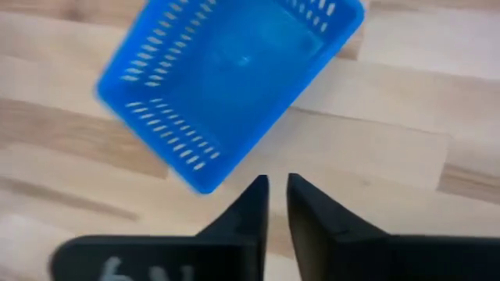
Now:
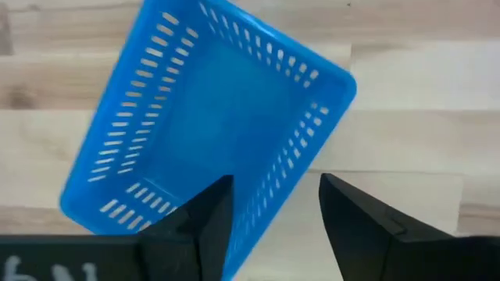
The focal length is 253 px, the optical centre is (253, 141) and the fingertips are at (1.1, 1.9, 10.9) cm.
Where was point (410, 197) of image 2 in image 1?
[398, 150]
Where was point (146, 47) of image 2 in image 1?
out of view
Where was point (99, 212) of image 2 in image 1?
[126, 106]
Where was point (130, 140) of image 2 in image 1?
[160, 56]
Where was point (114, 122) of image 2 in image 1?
[149, 36]
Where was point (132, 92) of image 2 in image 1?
[169, 13]
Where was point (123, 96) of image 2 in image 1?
[160, 15]
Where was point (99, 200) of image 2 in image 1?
[127, 98]
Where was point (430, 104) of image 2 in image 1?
[430, 66]
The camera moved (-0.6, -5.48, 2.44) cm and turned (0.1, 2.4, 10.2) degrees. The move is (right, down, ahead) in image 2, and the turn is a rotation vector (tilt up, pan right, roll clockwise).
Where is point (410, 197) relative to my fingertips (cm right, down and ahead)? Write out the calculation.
In image 1: (398, 150)
Lens distortion: small
With the camera's turn undone = (398, 150) rotated by (-0.1, -2.4, -10.2) degrees = (384, 126)
Disparity in y = 126 - 197 = -71 px
Pixels from centre = 126 - 141 = -15 px
Depth = (focal length × move down - pixels from centre × move ahead) / disparity = (253 × (-5.48) - (-15) × 2.44) / (-71) = (-1386.44 - (-36.6)) / (-71) = -1349.84 / (-71) = 19.0 cm
Right of the camera ≈ 12.0 cm
Down from the camera ≈ 4.2 cm
Offset = (right, down, depth) - fingertips = (12.0, 4.2, 19.0) - (1.1, 1.9, 10.9) = (10.9, 2.3, 8.1) cm
Between the fingers? no
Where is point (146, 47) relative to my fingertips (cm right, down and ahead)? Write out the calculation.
In image 1: out of view, so can't triangulate
Estimated depth ≈ 14.4 cm
Right of the camera = (x - centre x) × depth / focal length = (146 - 253) × 14.4 / 253 = -6.1 cm
Down from the camera = (y - centre y) × depth / focal length = (47 - 141) × 14.4 / 253 = -5.4 cm
Offset = (right, down, depth) - fingertips = (-6.1, -5.4, 14.4) - (1.1, 1.9, 10.9) = (-7.2, -7.3, 3.5) cm
Between the fingers? no
